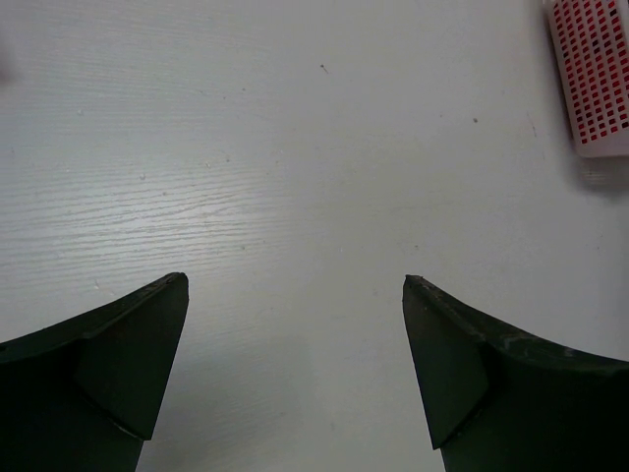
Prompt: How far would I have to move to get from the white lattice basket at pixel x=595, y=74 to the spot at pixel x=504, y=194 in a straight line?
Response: 21.0cm

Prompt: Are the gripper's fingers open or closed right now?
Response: Open, with a wide gap

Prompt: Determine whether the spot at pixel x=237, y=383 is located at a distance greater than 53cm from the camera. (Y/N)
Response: N

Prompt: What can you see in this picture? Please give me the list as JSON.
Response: ["pale tabletop with faint wood grain", "white container with rows of holes, red showing through", "two dark gripper fingers"]

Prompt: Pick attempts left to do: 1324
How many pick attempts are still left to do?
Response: 1324 pick attempts

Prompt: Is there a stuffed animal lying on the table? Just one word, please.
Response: No

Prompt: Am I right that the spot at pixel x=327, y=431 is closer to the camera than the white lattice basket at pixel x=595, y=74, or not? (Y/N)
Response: Y

